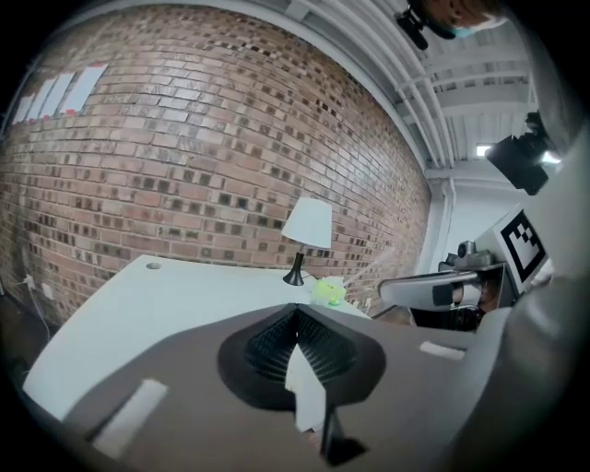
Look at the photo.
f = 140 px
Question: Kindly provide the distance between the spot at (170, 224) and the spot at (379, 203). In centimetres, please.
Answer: It's about 140 centimetres.

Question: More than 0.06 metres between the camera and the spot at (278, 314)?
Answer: yes

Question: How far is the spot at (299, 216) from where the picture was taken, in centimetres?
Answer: 51 centimetres.

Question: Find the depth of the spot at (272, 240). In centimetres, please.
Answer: The camera is 67 centimetres from the spot at (272, 240).

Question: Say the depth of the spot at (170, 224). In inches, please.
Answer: It's about 18 inches away.

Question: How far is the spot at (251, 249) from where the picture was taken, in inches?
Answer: Depth: 25 inches.

